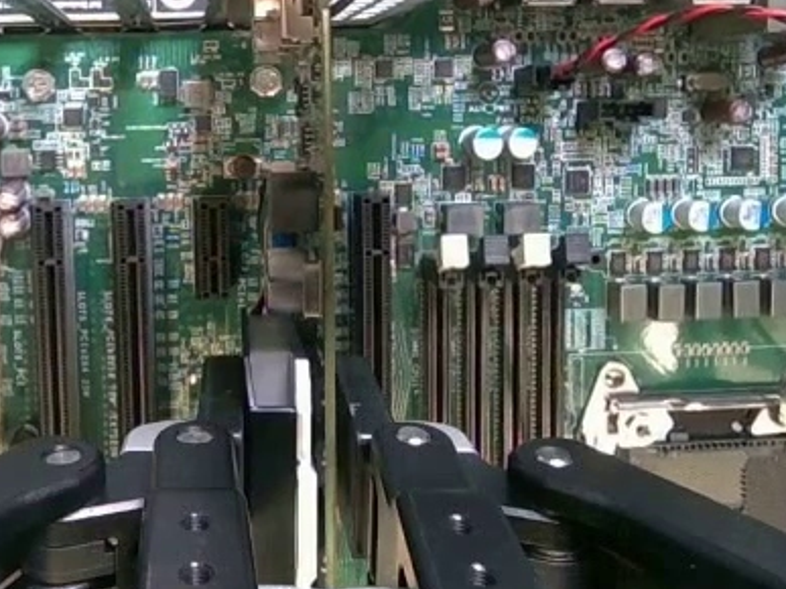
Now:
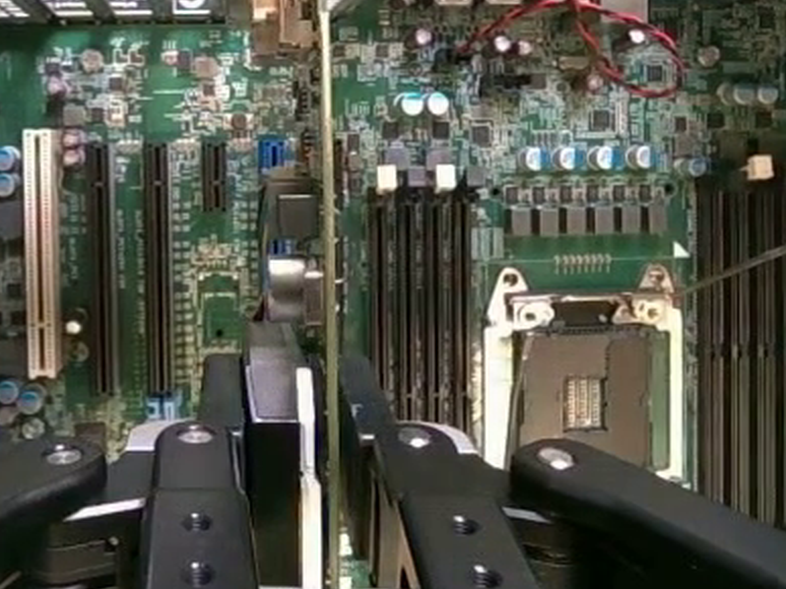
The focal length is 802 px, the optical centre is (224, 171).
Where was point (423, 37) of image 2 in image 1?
[505, 51]
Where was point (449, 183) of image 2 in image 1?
[543, 259]
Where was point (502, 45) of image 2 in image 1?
[615, 61]
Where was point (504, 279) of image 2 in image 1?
[606, 377]
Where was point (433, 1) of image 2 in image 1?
out of view
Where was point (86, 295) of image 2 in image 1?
[36, 407]
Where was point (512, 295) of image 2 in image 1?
[617, 399]
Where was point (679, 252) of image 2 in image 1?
out of view
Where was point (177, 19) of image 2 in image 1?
[159, 25]
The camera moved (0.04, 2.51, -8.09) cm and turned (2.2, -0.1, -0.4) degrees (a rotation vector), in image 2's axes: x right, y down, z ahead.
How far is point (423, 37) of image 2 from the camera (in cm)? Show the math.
In image 1: (505, 51)
Lens distortion: small
Corrected for the turn = (505, 51) rotated by (-2.2, 0.1, 0.4) degrees = (506, 84)
Disparity in x = 506 − 423 = 83 px
Pixels from centre = 506 − 224 = 282 px
Depth = (focal length × move right − pixels from centre × move ahead) ÷ disparity = (802 × 0.04 − 282 × (-8.09)) ÷ 83 = (32.08 − (-2281.38)) ÷ 83 = 2313.46 ÷ 83 = 27.9 cm
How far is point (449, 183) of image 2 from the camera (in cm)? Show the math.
In image 1: (543, 259)
Lens distortion: small
Corrected for the turn = (543, 259) rotated by (-2.2, 0.1, 0.4) degrees = (545, 293)
Disparity in y = 293 − 183 = 110 px
Pixels from centre = 293 − 171 = 122 px
Depth = (focal length × move down − pixels from centre × move ahead) ÷ disparity = (802 × 2.51 − 122 × (-8.09)) ÷ 110 = (2013.02 − (-986.98)) ÷ 110 = 3000 ÷ 110 = 27.3 cm
